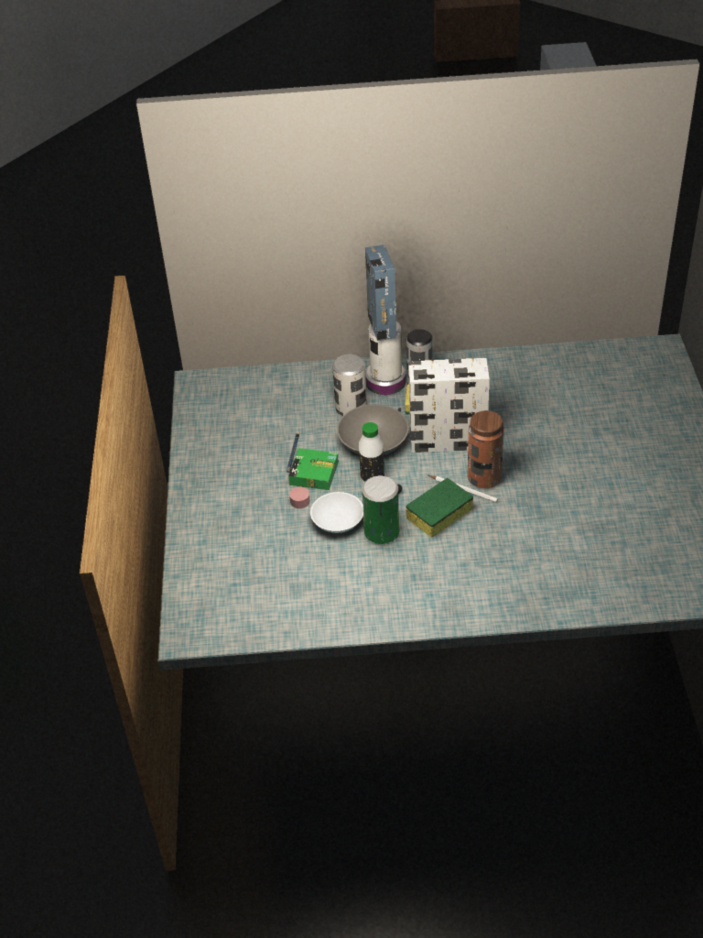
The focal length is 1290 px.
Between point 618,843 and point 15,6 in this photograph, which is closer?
point 618,843

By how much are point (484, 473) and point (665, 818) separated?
0.89 m

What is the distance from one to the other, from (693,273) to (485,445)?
642 millimetres

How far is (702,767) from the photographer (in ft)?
9.29

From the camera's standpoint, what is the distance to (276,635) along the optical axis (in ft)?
7.41

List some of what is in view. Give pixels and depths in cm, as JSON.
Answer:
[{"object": "cap", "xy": [299, 497], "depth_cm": 246.9}, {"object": "bottle", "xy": [371, 452], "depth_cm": 244.2}]

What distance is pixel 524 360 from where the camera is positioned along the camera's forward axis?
2767 mm

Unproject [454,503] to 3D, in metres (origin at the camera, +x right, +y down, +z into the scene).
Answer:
(0.194, 0.065, 2.422)

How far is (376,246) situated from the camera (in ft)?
8.29

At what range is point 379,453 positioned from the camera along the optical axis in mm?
2452

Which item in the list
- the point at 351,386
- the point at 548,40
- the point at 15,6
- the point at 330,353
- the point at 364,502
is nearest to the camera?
the point at 364,502

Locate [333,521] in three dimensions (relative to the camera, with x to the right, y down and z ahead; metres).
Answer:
(-0.034, 0.100, 2.444)

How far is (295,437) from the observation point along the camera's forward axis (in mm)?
2618

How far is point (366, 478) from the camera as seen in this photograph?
249.3 cm

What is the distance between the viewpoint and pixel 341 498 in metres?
2.47

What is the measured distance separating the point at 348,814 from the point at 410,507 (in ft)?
2.55

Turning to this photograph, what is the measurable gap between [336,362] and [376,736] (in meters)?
0.89

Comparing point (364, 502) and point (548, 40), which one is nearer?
point (364, 502)
